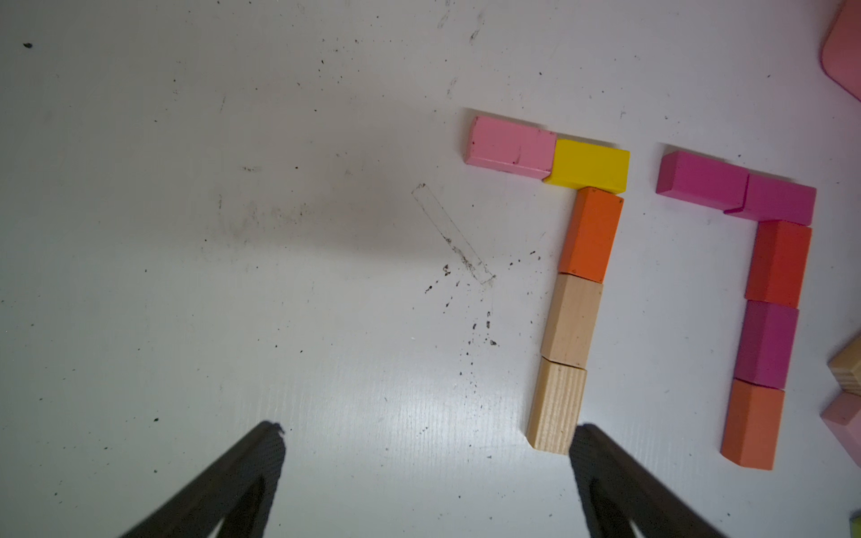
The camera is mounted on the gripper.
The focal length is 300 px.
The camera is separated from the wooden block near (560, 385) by 217 millimetres.
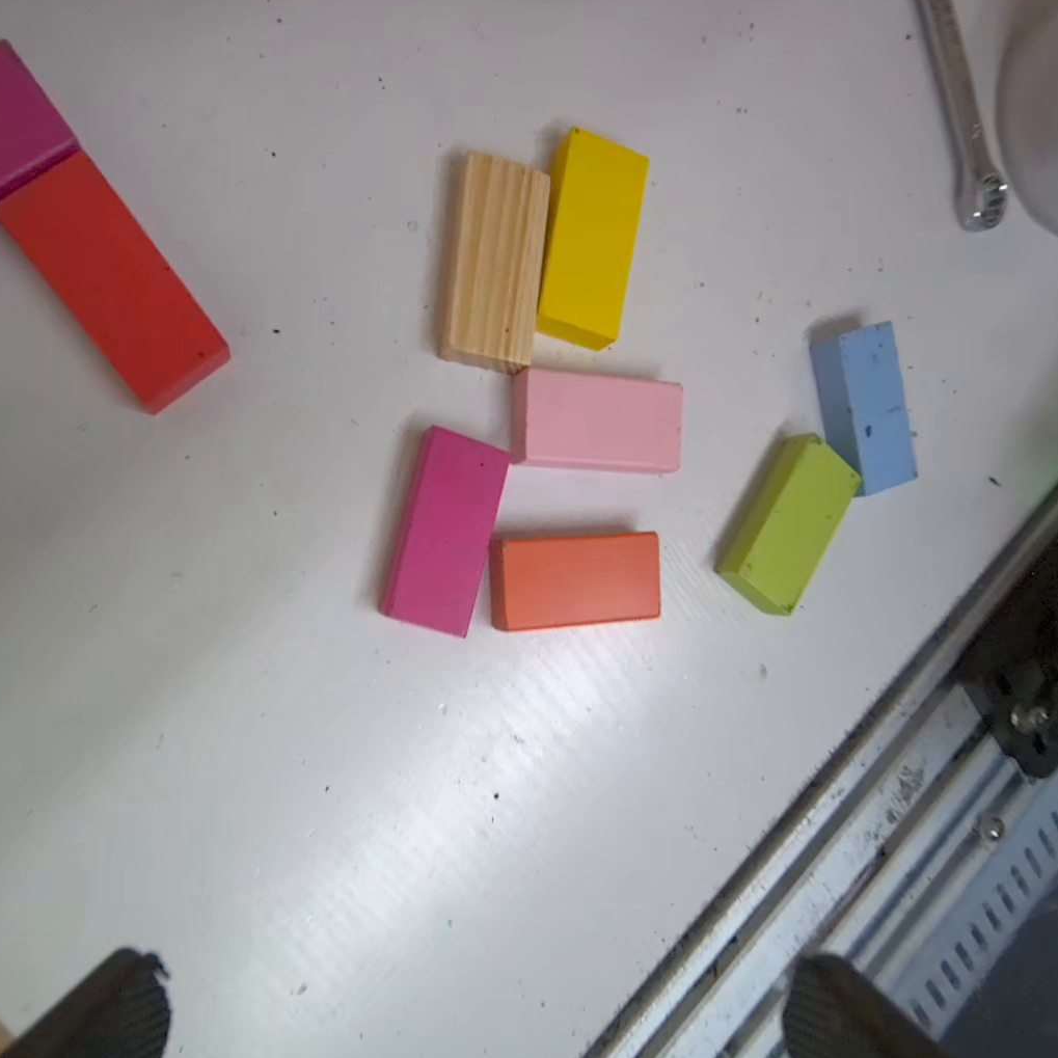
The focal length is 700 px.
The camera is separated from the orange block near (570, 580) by 236 millimetres.
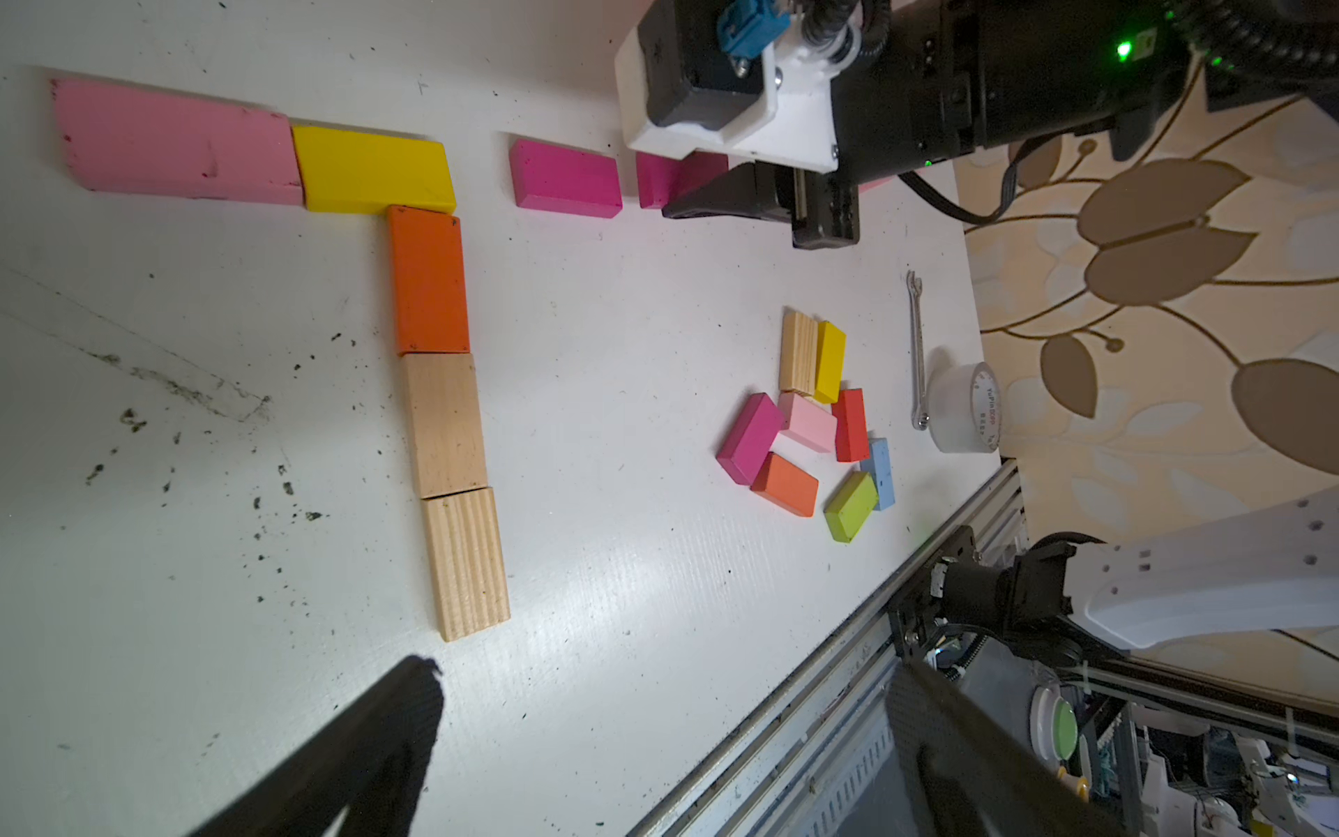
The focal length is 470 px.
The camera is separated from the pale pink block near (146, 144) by 158 millimetres.
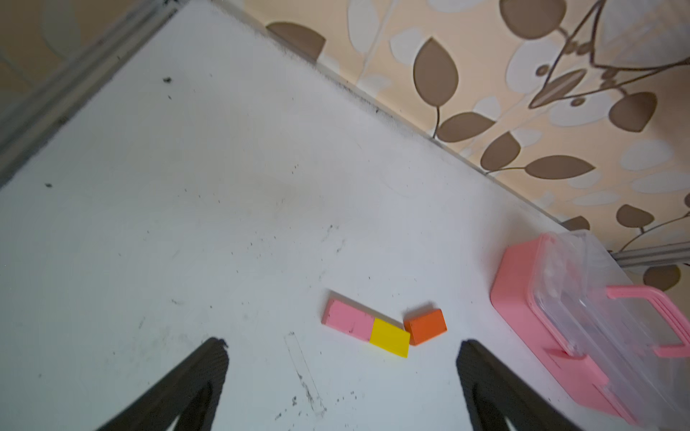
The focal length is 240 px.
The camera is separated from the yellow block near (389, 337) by 299 millimetres.
